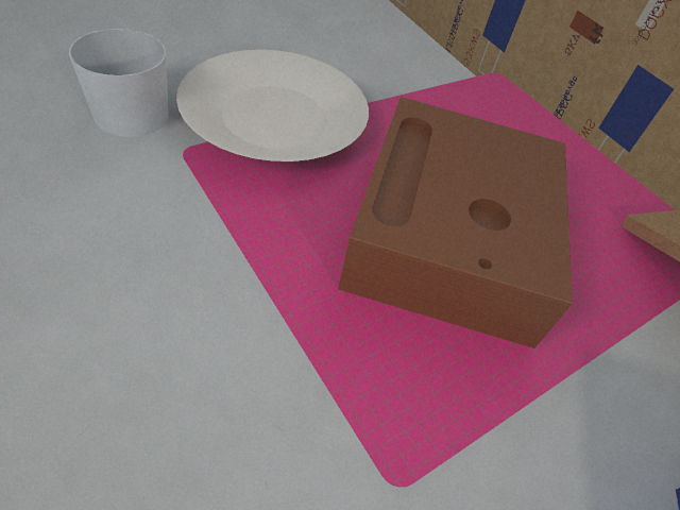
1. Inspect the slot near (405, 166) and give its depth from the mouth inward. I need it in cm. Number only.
0.7
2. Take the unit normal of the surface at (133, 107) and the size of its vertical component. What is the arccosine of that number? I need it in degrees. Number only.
85
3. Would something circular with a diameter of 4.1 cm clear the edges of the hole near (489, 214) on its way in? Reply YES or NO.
NO
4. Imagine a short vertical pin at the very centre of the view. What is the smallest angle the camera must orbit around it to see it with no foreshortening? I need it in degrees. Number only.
50
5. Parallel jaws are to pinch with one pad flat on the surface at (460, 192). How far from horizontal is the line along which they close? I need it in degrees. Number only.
90
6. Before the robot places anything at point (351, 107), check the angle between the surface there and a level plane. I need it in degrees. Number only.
27
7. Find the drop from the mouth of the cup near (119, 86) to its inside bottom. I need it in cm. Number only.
4.9
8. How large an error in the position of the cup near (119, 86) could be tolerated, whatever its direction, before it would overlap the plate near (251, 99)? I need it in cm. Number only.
0.7
